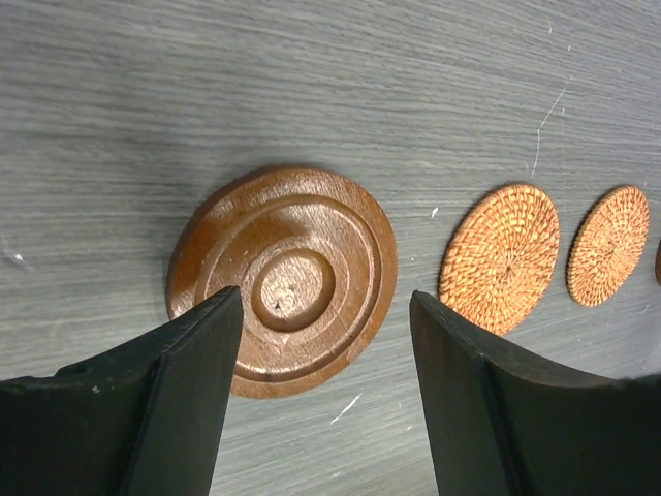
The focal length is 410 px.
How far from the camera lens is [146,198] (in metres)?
0.150

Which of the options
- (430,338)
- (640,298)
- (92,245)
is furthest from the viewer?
(640,298)

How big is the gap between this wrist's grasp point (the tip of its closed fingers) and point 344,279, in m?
0.046

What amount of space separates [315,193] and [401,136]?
0.056 metres

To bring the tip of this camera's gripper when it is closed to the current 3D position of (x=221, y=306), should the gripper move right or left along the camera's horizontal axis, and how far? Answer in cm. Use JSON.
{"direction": "left", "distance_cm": 3.0}

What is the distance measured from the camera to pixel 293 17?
6.12 inches

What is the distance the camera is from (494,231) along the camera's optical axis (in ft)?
0.791

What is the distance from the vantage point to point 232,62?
0.492 ft

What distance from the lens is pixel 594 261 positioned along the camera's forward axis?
0.308 metres

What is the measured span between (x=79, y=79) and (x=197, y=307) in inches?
3.32

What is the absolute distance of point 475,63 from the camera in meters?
0.204

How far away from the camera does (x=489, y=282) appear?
25.3 centimetres

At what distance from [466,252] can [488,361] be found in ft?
0.534

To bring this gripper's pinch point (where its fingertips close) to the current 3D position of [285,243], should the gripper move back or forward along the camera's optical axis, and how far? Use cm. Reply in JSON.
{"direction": "forward", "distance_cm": 2.5}

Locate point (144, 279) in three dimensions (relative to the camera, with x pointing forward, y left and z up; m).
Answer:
(0.158, 0.073, -0.012)

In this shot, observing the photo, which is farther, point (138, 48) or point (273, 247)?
point (273, 247)

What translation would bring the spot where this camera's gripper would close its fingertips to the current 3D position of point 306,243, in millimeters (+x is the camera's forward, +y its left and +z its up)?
(30, 9, 20)

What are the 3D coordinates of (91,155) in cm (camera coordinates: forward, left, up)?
(13.8, 8.2, 3.2)

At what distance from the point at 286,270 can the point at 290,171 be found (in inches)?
1.73

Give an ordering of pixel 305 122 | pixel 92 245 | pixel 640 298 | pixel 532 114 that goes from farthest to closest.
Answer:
pixel 640 298, pixel 532 114, pixel 305 122, pixel 92 245

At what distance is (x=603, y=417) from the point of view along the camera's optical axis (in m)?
0.049

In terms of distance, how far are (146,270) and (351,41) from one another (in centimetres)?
12.6

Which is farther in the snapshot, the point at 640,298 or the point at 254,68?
the point at 640,298

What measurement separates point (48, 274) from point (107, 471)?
10.4 cm

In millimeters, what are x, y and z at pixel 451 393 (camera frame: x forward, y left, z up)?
(98, -29, -35)

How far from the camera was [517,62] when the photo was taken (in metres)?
0.218
